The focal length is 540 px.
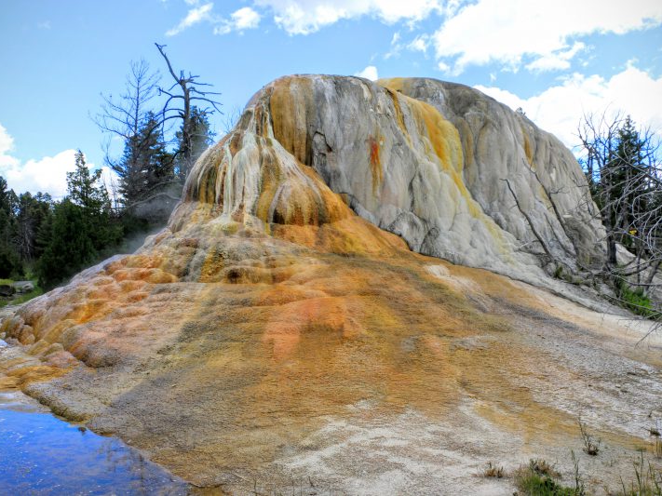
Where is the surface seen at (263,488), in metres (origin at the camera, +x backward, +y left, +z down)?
(-4.34, 0.55, 1.93)

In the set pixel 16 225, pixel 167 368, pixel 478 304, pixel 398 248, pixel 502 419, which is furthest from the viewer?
pixel 16 225

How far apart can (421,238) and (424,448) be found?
23.5 ft

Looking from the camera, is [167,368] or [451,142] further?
[451,142]

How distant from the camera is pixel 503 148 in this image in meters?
14.1

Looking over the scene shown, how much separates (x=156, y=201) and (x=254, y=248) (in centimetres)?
1443

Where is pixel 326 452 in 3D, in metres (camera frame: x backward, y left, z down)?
(-4.88, 0.04, 1.86)

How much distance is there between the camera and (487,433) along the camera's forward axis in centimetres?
522

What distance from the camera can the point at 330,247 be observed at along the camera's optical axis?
10118 millimetres

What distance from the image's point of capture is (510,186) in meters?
13.8

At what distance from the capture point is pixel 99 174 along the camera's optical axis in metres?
23.0

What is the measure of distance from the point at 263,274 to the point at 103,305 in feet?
8.41

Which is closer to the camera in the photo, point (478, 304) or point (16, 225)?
point (478, 304)

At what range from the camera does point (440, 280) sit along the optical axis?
9.67 meters

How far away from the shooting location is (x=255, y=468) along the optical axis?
466 centimetres

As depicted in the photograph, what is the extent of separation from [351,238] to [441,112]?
6.09 meters

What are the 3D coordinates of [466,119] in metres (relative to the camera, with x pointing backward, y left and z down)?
(-14.34, -3.63, -3.43)

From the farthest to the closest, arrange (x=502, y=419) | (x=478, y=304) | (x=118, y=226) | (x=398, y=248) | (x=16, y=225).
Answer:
(x=16, y=225) → (x=118, y=226) → (x=398, y=248) → (x=478, y=304) → (x=502, y=419)

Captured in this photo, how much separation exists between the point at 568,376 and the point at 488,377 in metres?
1.06

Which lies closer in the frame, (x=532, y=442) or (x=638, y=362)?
(x=532, y=442)

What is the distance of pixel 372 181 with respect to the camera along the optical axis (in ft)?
39.3

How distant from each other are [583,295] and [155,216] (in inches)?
650

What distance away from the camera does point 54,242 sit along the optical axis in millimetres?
17947
